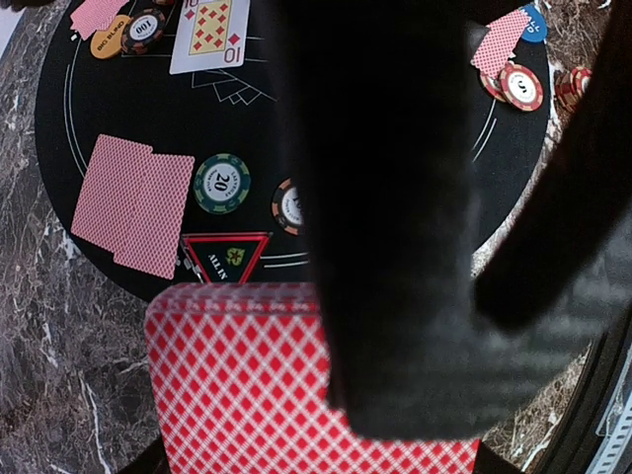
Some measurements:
would the green chip located at (222, 178) be more than 0.06 m across
Return a boolean. False
